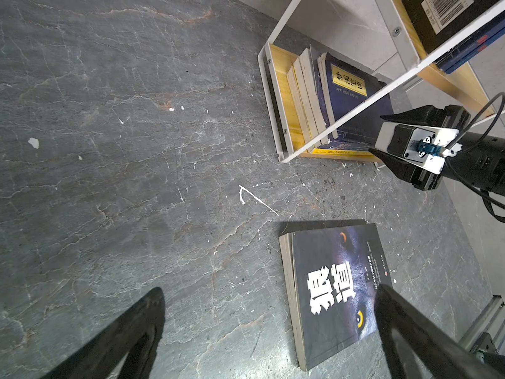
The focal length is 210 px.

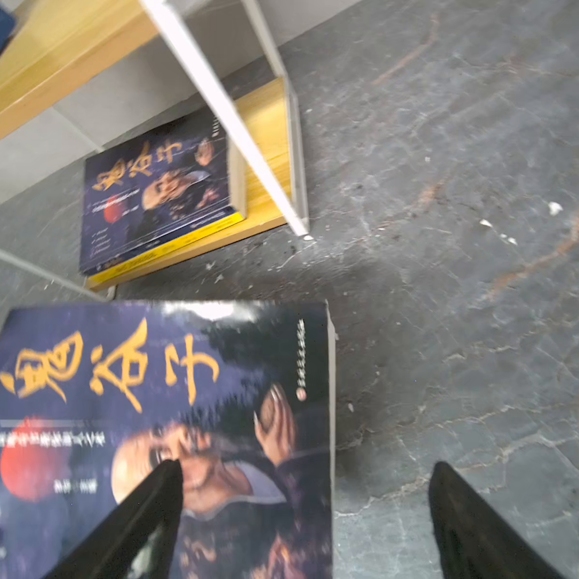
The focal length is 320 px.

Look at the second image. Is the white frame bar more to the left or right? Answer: Left.
